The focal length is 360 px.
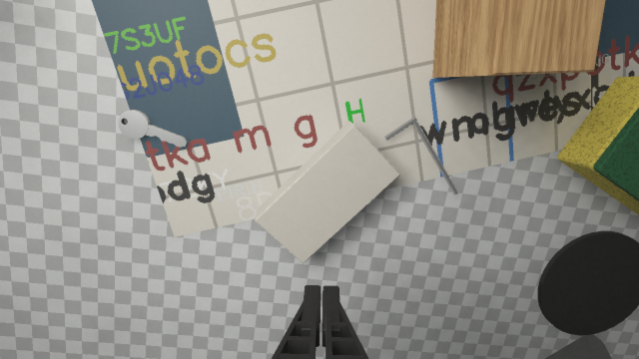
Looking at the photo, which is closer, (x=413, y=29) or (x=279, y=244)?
(x=413, y=29)

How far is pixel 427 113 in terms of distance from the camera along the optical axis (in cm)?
24.4

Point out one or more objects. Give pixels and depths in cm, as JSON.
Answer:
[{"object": "hex key", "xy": [427, 146], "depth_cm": 24.7}, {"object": "box", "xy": [325, 192], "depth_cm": 22.9}, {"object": "coaster", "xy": [591, 283], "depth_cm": 28.8}]

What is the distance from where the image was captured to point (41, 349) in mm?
268

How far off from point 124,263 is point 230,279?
75 mm

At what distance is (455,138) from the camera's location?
251 mm

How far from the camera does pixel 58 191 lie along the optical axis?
0.785ft

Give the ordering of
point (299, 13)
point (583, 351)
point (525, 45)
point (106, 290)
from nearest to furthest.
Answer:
point (525, 45) < point (299, 13) < point (106, 290) < point (583, 351)

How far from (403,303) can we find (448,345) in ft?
0.192

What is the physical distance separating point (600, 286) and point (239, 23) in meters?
0.339

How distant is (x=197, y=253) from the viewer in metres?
0.259

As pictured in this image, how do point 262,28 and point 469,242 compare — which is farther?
point 469,242

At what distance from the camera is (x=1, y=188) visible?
236mm

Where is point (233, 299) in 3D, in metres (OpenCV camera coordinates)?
(-0.065, 0.091, 0.270)

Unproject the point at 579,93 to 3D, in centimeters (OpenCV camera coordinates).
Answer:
(18.1, -6.0, 24.9)

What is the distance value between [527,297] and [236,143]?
0.855ft

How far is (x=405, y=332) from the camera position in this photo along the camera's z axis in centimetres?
29.1

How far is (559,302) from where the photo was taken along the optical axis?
0.952 ft
